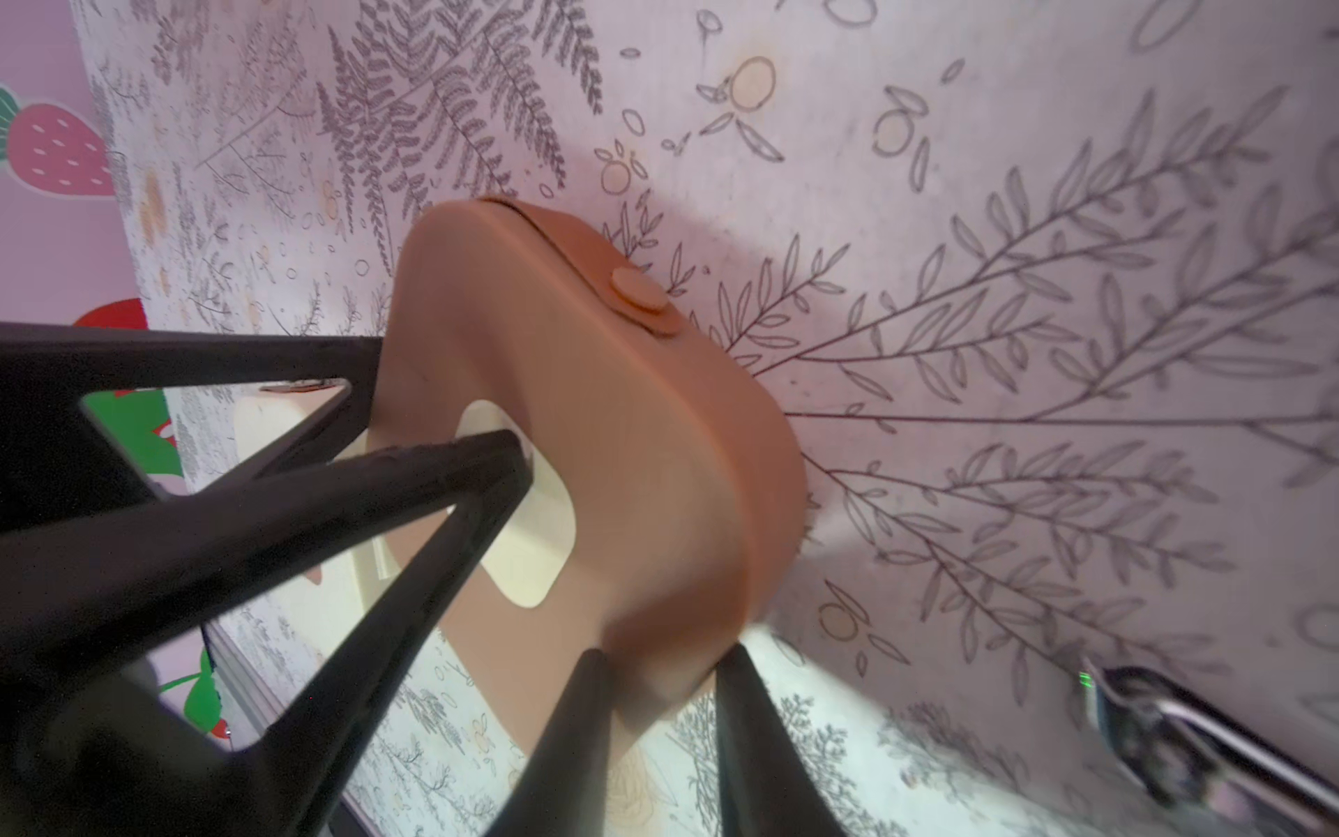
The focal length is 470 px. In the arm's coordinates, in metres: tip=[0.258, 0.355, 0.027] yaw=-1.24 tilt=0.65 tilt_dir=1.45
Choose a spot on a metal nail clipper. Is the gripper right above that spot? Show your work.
Metal nail clipper: at (1220, 800)
Going straight down, the gripper lands at: (664, 680)
Offset right in the image ≈ 0.077 m
Offset up in the image ≈ 0.014 m (as if seen from straight overhead; perspective puts the point's pixel below the landing spot)
Image right, in the arm's axes = (cos(yaw), sin(yaw)) = (cos(-1.24), sin(-1.24)) = (0.325, -0.946)
Image up, in the arm's axes = (-sin(yaw), cos(yaw)) = (0.946, 0.325)
Move = offset right × image right + offset up × image up = 0.077 × (0.325, -0.946) + 0.014 × (0.946, 0.325) = (0.038, -0.068) m
New position = tip + move = (0.258, 0.355) + (0.038, -0.068) = (0.296, 0.287) m
Length of the move = √(0.038² + (-0.068)²) = 0.078 m
Lined up (within 0.02 m)? 0.078 ≥ 0.02, so no
